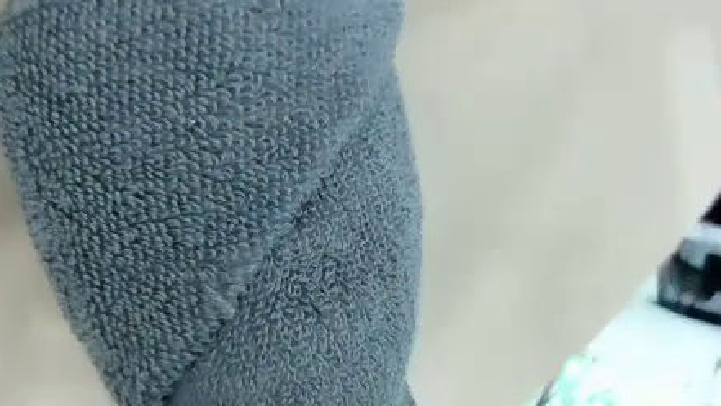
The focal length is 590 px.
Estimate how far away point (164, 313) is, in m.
0.11
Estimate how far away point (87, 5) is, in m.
0.09
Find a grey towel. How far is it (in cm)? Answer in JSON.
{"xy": [228, 233], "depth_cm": 10.2}
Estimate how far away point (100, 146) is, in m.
0.10
